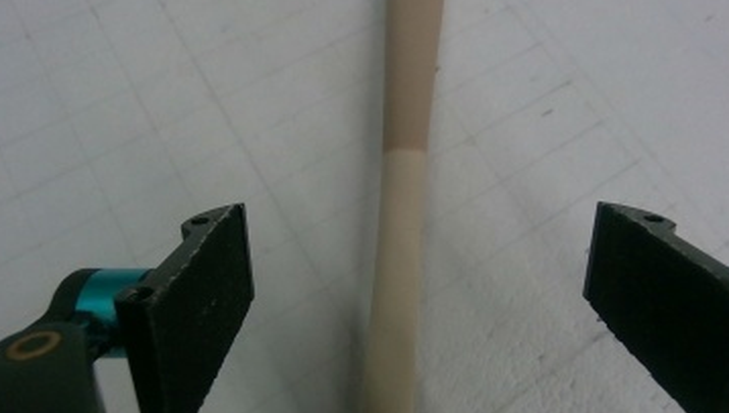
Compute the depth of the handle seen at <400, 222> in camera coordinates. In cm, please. Estimated at 14.8 cm.
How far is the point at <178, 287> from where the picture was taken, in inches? Looks like 2.8 in.
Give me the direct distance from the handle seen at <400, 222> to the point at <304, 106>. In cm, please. Just about 5.5 cm.
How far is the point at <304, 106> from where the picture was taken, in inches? Around 6.3 in.
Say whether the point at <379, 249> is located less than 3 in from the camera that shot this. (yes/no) No.
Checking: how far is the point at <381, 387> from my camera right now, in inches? It's roughly 5.1 in from the lens.
